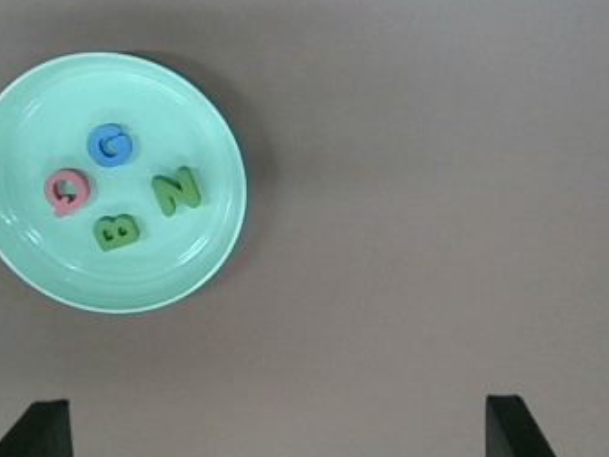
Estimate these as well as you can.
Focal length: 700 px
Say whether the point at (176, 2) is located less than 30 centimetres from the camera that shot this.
no
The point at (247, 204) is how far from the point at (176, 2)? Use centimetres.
about 15.8 centimetres
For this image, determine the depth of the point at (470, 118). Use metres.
about 0.514 metres
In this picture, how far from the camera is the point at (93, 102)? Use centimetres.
about 50.9 centimetres
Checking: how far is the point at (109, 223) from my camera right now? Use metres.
about 0.538 metres
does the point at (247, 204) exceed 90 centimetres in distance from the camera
no
